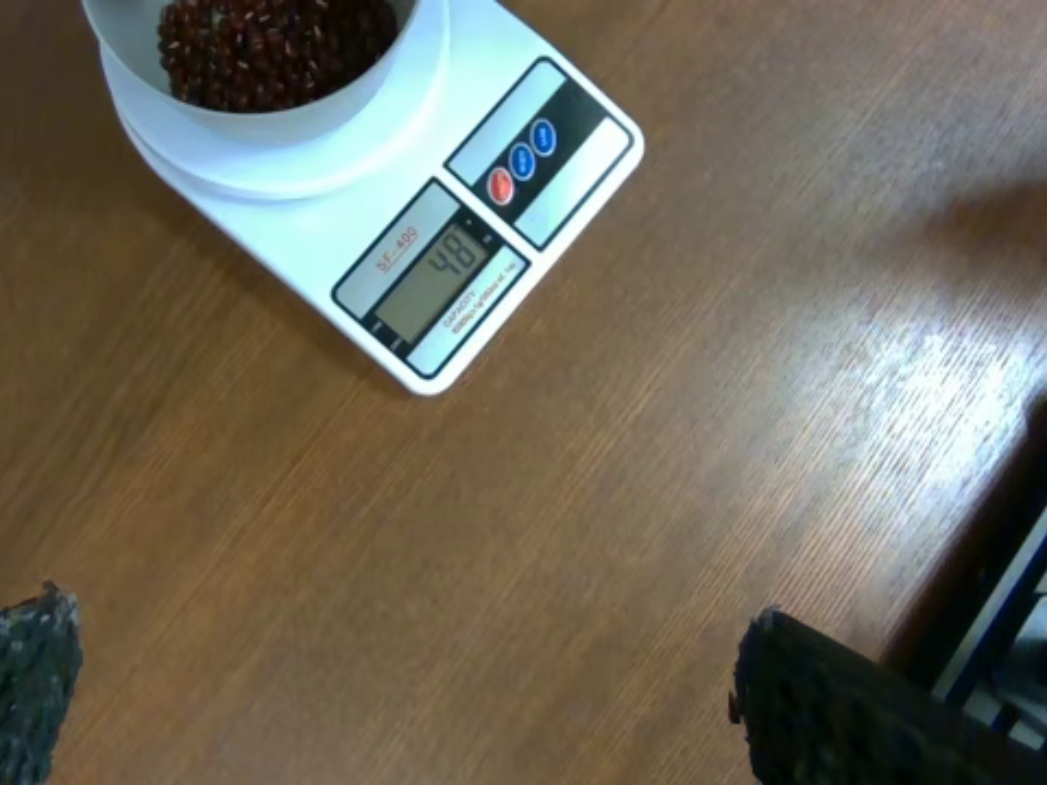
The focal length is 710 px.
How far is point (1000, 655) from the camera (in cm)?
28.3
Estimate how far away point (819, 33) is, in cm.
33.4
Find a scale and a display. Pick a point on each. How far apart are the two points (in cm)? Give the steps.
Scale: at (411, 216), depth: about 29.6 cm
Display: at (454, 258), depth: about 29.8 cm
Difference across the image: about 2.5 cm
Depth difference = 29.8 - 29.6 = 0.2 cm
Total distance = sqrt(difference across the image^2 + depth difference^2) = sqrt(2.5^2 + 0.2^2) = 2.5 cm
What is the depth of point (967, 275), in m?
0.321
